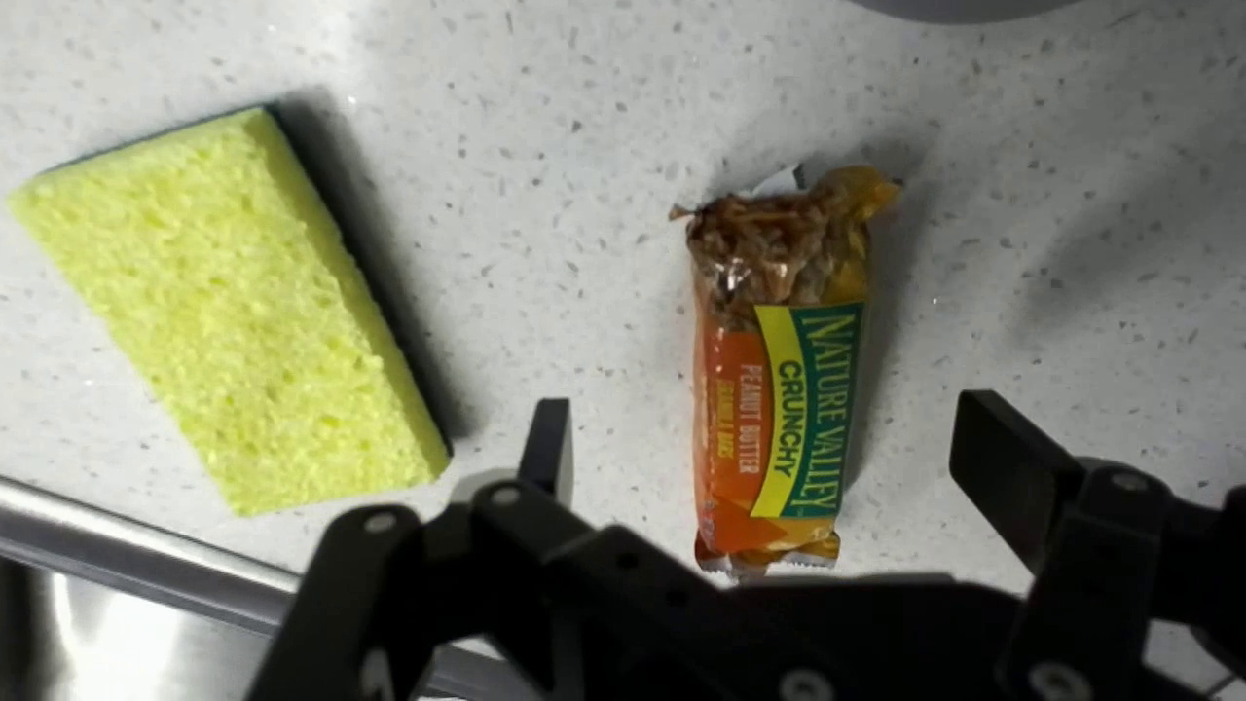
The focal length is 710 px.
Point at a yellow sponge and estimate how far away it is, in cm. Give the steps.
Position in the image: (234, 312)
Edges: (130, 145), (340, 498)
Apparent span = √((340 - 130)² + (498 - 145)²) = 411 px
Actual span ≈ 10.7 cm
Distance from the camera = focal length × actual span / apparent span = 710 × 10.7 / 411 = 18.5 cm
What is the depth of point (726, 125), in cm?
16.8
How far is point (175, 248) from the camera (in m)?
0.17
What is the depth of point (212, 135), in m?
0.16
